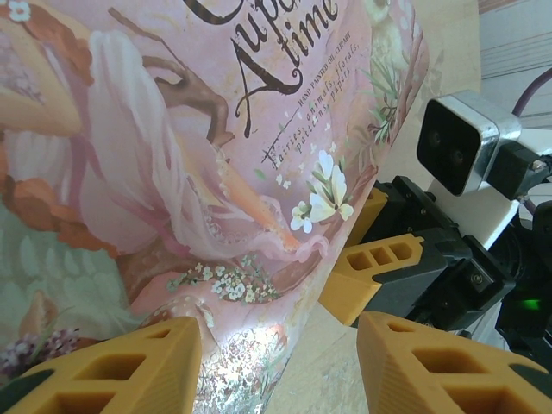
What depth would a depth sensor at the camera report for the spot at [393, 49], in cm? About 16.2 centimeters.
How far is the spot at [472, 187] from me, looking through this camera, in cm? About 16.4 centimeters.
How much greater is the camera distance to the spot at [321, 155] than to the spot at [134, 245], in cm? About 4.3 centimeters.
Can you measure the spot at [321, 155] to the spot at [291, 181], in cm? About 1.7 centimeters.
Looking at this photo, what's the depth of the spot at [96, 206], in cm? About 8.2 centimeters.
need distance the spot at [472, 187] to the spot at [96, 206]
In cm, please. About 16.4 centimeters.
